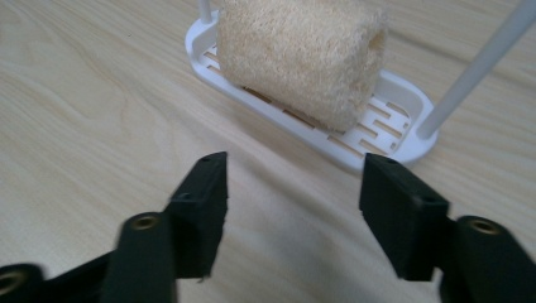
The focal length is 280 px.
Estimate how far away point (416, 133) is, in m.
0.141
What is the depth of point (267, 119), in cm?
16.4
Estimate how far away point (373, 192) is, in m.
0.090
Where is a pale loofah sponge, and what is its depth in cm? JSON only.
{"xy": [300, 47], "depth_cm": 11.5}
